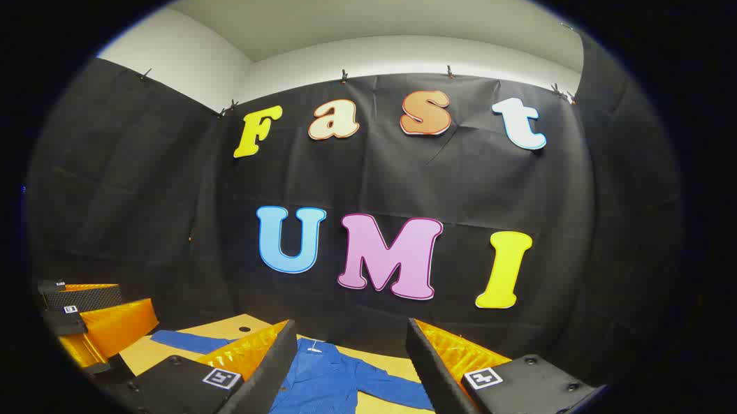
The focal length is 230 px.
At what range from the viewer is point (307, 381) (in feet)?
1.486

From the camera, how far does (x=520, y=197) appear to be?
2.125 feet

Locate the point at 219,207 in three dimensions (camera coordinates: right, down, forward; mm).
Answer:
(-831, -20, 1054)

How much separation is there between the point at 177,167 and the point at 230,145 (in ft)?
1.179

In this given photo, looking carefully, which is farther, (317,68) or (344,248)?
(317,68)

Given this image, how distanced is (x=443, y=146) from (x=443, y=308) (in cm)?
65.5

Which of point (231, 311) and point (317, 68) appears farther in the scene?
point (317, 68)

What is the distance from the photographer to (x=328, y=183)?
2.897ft

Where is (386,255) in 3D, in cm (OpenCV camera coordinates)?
(6.5, 19.0, 75.5)

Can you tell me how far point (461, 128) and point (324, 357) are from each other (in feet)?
3.598

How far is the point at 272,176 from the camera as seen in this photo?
38.24 inches

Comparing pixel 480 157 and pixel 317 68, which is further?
pixel 317 68

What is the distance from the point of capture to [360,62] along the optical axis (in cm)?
112.8

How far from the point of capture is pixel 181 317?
27.66 inches

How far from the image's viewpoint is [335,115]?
0.948m

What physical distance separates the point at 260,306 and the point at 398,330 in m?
0.669

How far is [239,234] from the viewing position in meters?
0.976

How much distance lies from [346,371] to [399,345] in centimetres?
24.2

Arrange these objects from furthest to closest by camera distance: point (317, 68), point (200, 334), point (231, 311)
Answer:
1. point (317, 68)
2. point (231, 311)
3. point (200, 334)

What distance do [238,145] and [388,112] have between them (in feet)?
2.799

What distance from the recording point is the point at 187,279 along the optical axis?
824 millimetres

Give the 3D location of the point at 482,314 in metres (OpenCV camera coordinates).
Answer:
(0.417, 0.413, 0.632)

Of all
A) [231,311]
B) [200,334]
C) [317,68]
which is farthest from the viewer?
[317,68]
